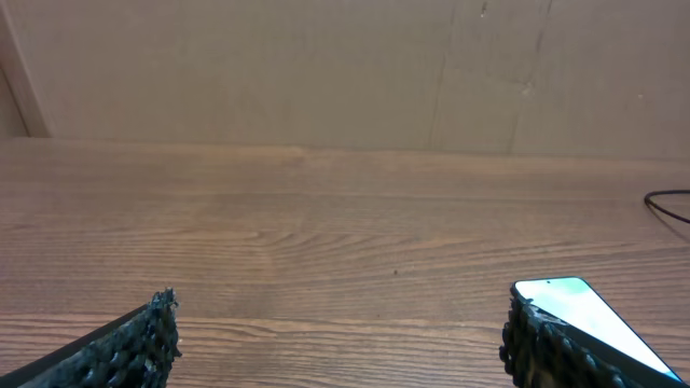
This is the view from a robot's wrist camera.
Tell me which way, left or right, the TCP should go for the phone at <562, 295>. right
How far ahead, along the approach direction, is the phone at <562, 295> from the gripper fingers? 0.178 metres
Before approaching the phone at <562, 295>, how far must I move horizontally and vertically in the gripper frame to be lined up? 0.201 metres right, 0.154 metres down
